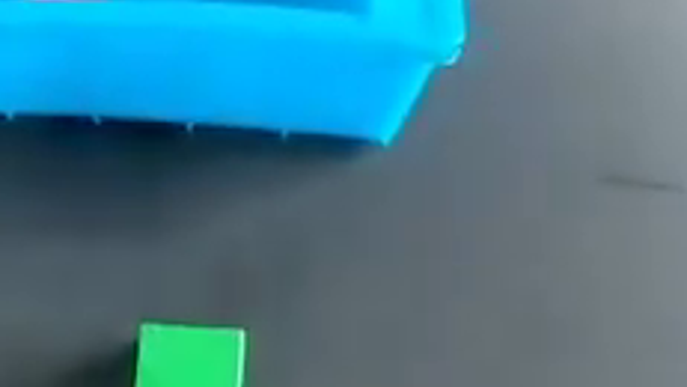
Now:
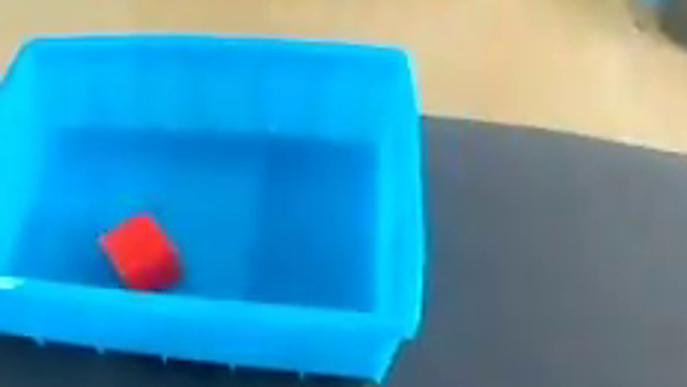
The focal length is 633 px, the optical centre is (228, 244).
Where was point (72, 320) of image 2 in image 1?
out of view
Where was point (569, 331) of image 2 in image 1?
[603, 104]
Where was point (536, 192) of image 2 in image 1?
out of view
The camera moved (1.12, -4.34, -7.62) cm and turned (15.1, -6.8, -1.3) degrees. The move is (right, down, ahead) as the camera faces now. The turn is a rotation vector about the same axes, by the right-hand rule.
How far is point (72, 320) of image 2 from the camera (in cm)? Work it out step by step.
Match in image 1: out of view, so can't triangulate
Estimated depth ~ 28.3 cm
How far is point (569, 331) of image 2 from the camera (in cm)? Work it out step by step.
Match in image 1: (603, 104)
Lens distortion: too large to triangulate
Estimated depth ~ 30.0 cm
